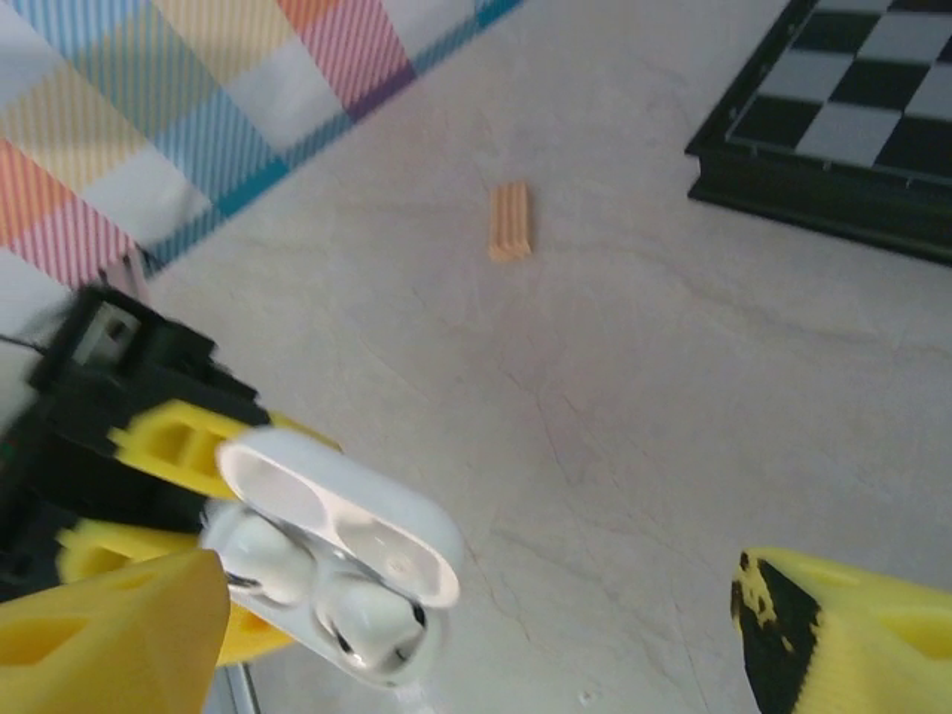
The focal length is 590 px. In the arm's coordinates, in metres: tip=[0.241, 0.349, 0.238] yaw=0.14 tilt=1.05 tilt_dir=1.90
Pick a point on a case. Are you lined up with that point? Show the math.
Case: at (336, 573)
Where the gripper would land, going straight down: (628, 673)
Error right in the picture ~ -0.039 m
Error up in the picture ~ 0.009 m
Picture right, in the arm's axes = (cos(yaw), sin(yaw)) = (cos(0.14), sin(0.14)) = (0.990, 0.140)
Picture up, in the arm's axes = (-sin(yaw), cos(yaw)) = (-0.140, 0.990)
Move = error right * picture right + error up * picture up = -0.039 * (0.990, 0.140) + 0.009 * (-0.140, 0.990) = (-0.040, 0.003) m
Target = tip + move = (0.241, 0.349) + (-0.040, 0.003) = (0.201, 0.352) m
Distance to move = sqrt((-0.040)**2 + 0.003**2) = 0.040 m
Lined up (within 0.02 m)? 0.040 >= 0.02, so no
